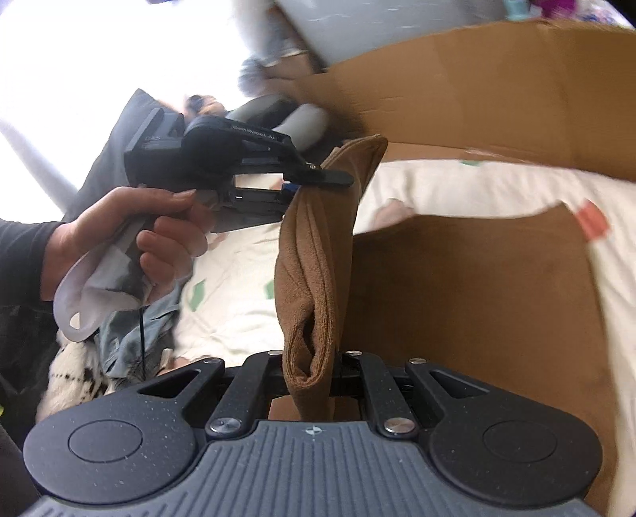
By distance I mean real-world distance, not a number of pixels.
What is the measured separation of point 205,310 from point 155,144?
0.396 m

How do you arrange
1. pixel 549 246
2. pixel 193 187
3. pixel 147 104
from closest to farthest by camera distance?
pixel 193 187
pixel 549 246
pixel 147 104

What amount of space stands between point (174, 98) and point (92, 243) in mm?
768

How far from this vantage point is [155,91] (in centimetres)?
68.9

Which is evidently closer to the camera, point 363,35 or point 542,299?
point 542,299

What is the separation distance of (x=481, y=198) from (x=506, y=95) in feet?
0.540

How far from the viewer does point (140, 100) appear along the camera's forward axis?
2.143 ft

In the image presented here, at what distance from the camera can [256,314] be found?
0.443 m

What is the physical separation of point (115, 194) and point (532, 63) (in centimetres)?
46.7

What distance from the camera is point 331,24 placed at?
0.471 metres

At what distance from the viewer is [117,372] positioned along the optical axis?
43.0 centimetres

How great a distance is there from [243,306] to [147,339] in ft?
0.698

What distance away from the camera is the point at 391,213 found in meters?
0.421

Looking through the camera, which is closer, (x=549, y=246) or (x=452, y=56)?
(x=549, y=246)

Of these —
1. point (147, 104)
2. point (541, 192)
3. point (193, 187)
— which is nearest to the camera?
point (193, 187)

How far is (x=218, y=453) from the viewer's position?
0.047 metres

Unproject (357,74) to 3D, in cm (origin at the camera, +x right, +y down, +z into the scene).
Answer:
(8.6, -40.7, 52.7)

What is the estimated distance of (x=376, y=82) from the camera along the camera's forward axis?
50.8 cm

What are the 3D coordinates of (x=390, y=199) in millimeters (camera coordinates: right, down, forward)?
(114, -107, 444)

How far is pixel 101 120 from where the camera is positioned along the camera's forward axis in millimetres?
681

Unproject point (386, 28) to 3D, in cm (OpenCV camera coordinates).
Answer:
(12.8, -44.0, 40.2)

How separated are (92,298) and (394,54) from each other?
555mm

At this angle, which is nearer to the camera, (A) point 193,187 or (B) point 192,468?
(B) point 192,468
